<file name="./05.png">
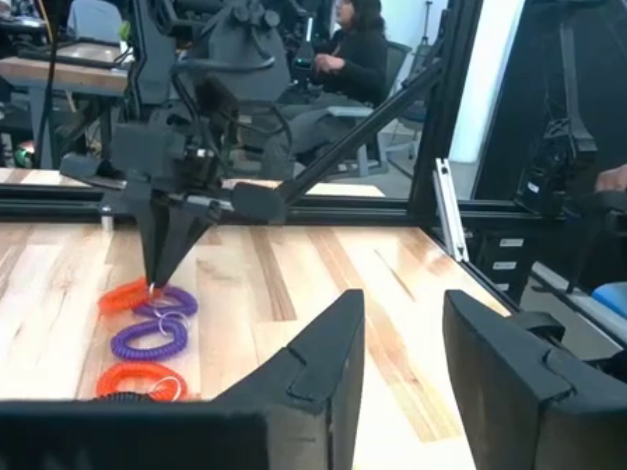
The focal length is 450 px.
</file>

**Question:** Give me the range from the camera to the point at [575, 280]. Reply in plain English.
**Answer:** The image puts the point at [575, 280] at a depth of 245.2 cm.

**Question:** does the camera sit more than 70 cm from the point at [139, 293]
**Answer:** No.

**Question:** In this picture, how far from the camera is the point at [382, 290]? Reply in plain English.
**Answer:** Judging by eye, the point at [382, 290] is 49.2 cm from the camera.

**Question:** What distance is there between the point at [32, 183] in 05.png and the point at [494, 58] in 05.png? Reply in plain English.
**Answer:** A string stretched from the point at [32, 183] in 05.png to the point at [494, 58] in 05.png would measure 334.3 cm.

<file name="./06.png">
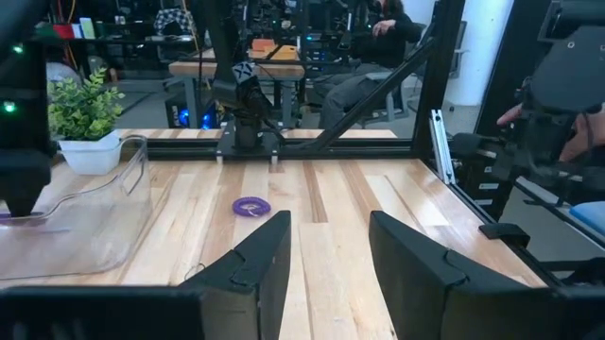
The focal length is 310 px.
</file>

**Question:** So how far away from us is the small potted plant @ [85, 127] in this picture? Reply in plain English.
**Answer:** The small potted plant @ [85, 127] sits 49.6 cm from the camera.

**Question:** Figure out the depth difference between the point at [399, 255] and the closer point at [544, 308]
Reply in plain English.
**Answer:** Behind the point at [544, 308], at a greater camera distance, sits the point at [399, 255], by 4.2 cm.

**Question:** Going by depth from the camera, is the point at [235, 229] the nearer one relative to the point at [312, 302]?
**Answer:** No.

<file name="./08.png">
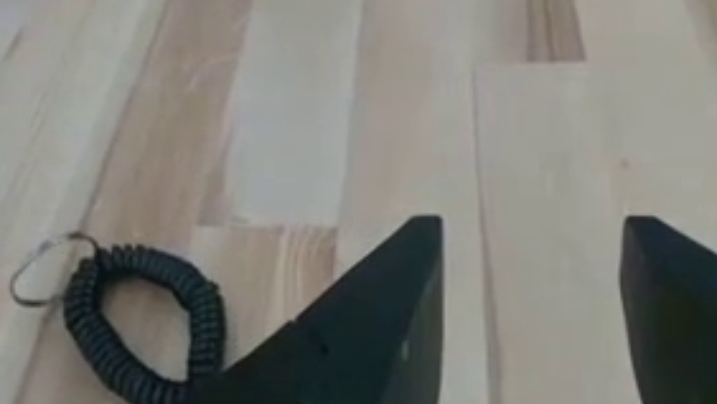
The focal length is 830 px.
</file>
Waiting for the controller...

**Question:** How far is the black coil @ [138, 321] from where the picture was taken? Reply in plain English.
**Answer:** Looking through the camera, the black coil @ [138, 321] is about 24.4 cm away.

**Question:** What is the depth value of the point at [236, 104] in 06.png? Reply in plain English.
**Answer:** The distance between the lens and the point at [236, 104] in 06.png is 55.0 cm.

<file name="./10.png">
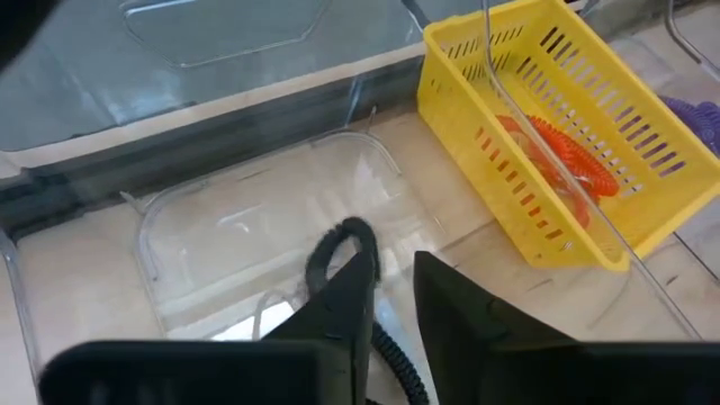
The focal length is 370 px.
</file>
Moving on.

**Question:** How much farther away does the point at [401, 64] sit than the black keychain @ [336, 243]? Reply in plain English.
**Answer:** The distance from the camera to the point at [401, 64] minus the distance to the black keychain @ [336, 243] comes out to 3.7 cm.

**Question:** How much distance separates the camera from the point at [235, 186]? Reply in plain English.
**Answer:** The point at [235, 186] is at a depth of 19.7 cm.

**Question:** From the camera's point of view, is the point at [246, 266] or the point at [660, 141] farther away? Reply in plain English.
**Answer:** Of the point at [660, 141] and the point at [246, 266], the more remote from the camera is the point at [660, 141].

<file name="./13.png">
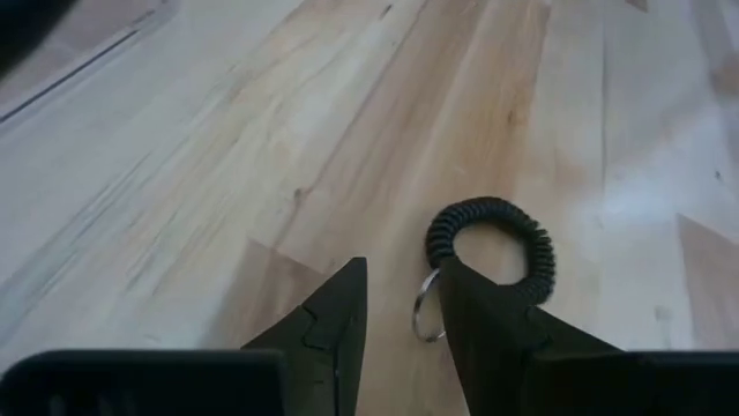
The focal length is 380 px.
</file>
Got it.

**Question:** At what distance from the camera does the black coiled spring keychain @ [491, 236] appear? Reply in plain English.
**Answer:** The black coiled spring keychain @ [491, 236] appears at a camera distance of 14.7 cm.

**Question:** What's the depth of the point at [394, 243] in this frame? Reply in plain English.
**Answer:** The point at [394, 243] sits 13.4 cm from the camera.

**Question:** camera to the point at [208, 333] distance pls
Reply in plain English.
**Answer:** In camera coordinates, the point at [208, 333] has a depth of 10.3 cm.

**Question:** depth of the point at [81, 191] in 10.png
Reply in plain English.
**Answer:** The range from the camera to the point at [81, 191] in 10.png is 17.3 cm.

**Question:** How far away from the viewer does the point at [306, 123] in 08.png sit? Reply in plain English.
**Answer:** The z-distance from the camera to the point at [306, 123] in 08.png is 29.1 cm.

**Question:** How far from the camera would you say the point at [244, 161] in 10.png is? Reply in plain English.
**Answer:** The camera's distance to the point at [244, 161] in 10.png comes out to 20.5 cm.

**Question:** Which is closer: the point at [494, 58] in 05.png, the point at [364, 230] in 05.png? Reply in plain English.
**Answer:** In the depth comparison of the point at [494, 58] in 05.png and the point at [364, 230] in 05.png, the closer one is the point at [364, 230] in 05.png.

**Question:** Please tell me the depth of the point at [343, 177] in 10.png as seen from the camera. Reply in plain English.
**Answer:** The point at [343, 177] in 10.png sits 21.2 cm from the camera.

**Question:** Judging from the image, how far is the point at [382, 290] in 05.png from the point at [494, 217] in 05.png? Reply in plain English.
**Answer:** A straight line from the point at [382, 290] in 05.png to the point at [494, 217] in 05.png would be 30.3 cm long.

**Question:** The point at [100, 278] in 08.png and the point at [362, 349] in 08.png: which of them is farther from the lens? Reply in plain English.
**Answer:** Depth comparison of the point at [100, 278] in 08.png and the point at [362, 349] in 08.png: the farther is the point at [100, 278] in 08.png.

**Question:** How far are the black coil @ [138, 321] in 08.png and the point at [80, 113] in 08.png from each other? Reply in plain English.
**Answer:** The point at [80, 113] in 08.png lies at a distance from the black coil @ [138, 321] in 08.png of about 9.3 cm.

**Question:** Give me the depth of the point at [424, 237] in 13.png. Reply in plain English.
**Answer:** The point at [424, 237] in 13.png sits 13.9 cm from the camera.

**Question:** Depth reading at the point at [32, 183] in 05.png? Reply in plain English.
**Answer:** The point at [32, 183] in 05.png is at a depth of 60.4 cm.

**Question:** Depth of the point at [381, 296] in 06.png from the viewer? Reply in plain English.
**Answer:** The camera's distance to the point at [381, 296] in 06.png comes out to 32.6 cm.

